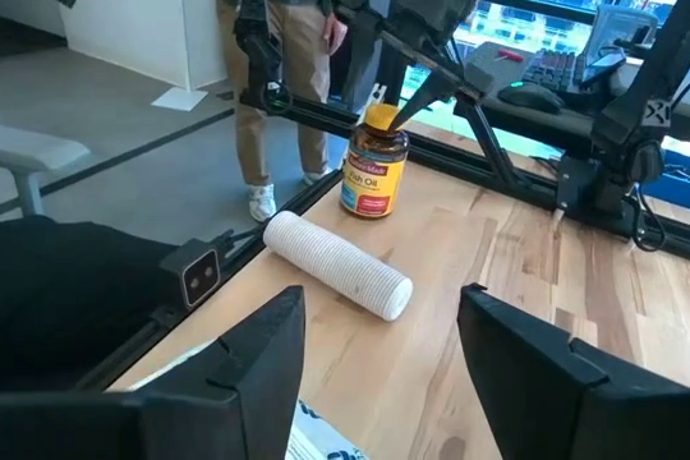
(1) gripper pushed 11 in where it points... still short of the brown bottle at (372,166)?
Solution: Yes.
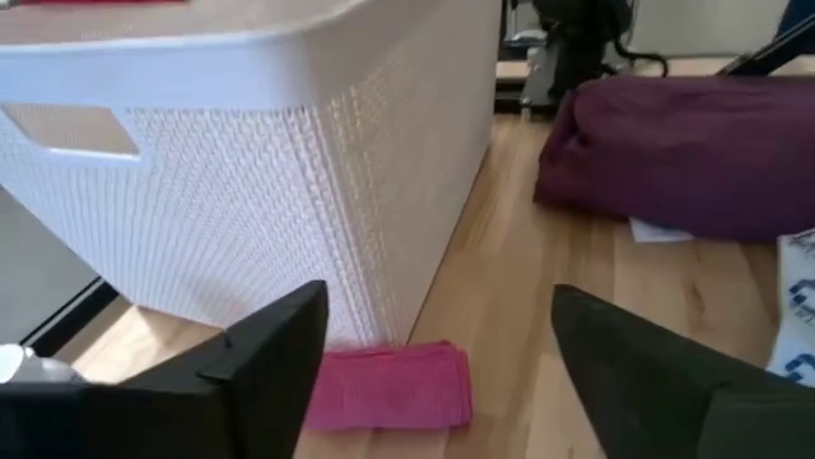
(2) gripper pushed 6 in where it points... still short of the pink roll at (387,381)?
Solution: No.
